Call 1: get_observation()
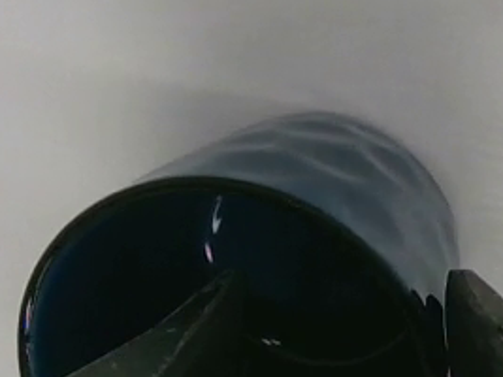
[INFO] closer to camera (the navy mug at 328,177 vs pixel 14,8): the navy mug at 328,177
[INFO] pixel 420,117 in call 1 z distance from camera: 20.5 cm
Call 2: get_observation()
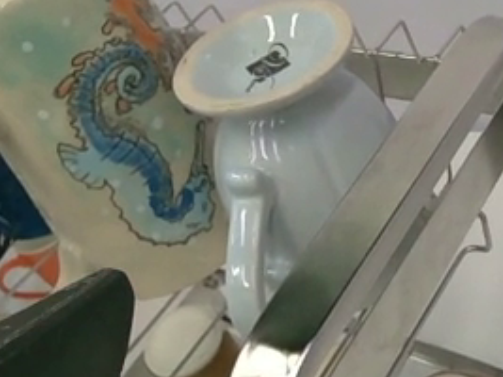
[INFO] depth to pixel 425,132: 22.1 cm
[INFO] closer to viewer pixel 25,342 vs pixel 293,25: pixel 25,342
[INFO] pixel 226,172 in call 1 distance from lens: 15.5 cm
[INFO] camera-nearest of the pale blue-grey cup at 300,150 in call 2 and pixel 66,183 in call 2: the pale blue-grey cup at 300,150 in call 2
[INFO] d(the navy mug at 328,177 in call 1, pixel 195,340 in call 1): 6.9 cm
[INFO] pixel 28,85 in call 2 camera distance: 26.7 cm
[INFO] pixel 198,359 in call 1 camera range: 10.5 cm
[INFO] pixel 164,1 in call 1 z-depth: 22.2 cm
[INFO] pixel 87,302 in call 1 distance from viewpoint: 17.4 cm
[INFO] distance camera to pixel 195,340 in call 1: 10.6 cm
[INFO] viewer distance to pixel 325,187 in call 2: 24.7 cm
